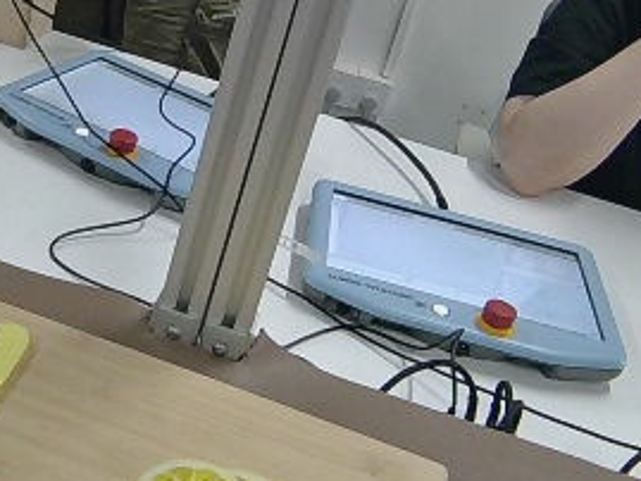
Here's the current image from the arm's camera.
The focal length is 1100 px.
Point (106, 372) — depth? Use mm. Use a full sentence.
The camera sees point (106, 372) at a depth of 659 millimetres.
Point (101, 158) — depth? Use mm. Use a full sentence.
The camera sees point (101, 158) at a depth of 1083 millimetres.
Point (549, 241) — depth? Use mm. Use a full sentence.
The camera sees point (549, 241) at a depth of 1190 millimetres.
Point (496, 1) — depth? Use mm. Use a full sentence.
The camera sees point (496, 1) at a depth of 2558 millimetres.
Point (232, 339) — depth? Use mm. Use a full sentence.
The camera sees point (232, 339) at a depth of 715 millimetres.
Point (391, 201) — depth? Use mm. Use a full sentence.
The camera sees point (391, 201) at a depth of 1173 millimetres.
